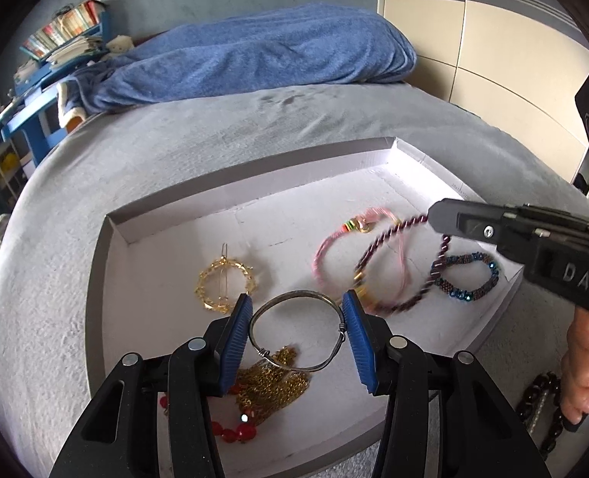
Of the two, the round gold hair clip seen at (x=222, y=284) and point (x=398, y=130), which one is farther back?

Point (x=398, y=130)

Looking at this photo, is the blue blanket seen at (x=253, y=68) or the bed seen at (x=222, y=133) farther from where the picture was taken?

The blue blanket

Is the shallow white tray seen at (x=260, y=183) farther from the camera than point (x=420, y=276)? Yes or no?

Yes

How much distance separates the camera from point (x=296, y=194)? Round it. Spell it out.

Eight inches

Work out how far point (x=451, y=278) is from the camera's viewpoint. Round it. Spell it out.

Six inches

